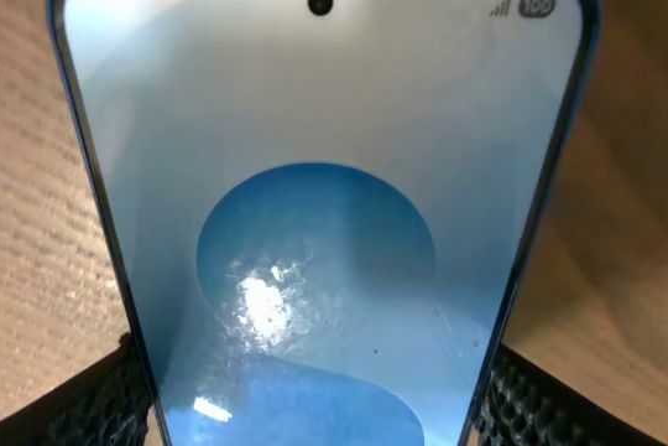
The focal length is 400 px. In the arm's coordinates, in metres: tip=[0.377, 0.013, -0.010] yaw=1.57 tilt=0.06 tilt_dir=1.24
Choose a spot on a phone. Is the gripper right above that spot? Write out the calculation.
Phone: pixel (322, 136)
Going straight down, the gripper lands at: (311, 365)
Gap right in the image ≈ 0.002 m
Gap up in the image ≈ 0.055 m
Image right, in the arm's axes = (cos(yaw), sin(yaw)) = (cos(1.57), sin(1.57)) = (0.001, 1.000)
Image up, in the arm's axes = (-sin(yaw), cos(yaw)) = (-1.000, 0.001)
Move = gap right * image right + gap up * image up = 0.002 * (0.001, 1.000) + 0.055 * (-1.000, 0.001) = (-0.055, 0.002) m
New position = tip + move = (0.377, 0.013) + (-0.055, 0.002) = (0.322, 0.015) m
Distance to move = sqrt((-0.055)^2 + 0.002^2) = 0.055 m
Lined up (within 0.02 m)? 0.055 >= 0.02, so no
